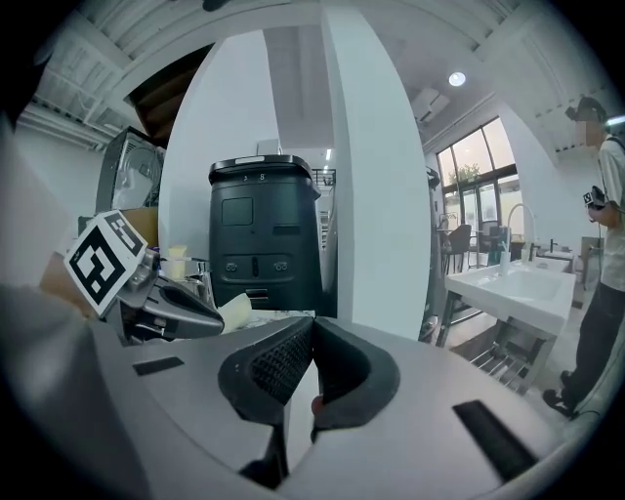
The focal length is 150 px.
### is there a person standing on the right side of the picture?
yes, there is

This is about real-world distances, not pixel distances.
### How distant is pixel x=223, y=122 from pixel x=267, y=167? A rough figure will do. Say it as you would aloud.
eighty-three centimetres

### Seen from the camera, which is farther off, pixel x=319, y=167 or pixel x=267, y=167?
pixel x=319, y=167

### Camera-wise, pixel x=398, y=312 or the point at x=265, y=229, which is closer?
pixel x=398, y=312

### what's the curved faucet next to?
the curved faucet is next to the white sink on the right.

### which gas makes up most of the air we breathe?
nitrogen

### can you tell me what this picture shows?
it's a wide fisheye view from above a gripper in a white-walled room, with a big dark bin-like object in the middle, another gripper with a black and white marker on the left, and a sink and a person in a cap on the right.

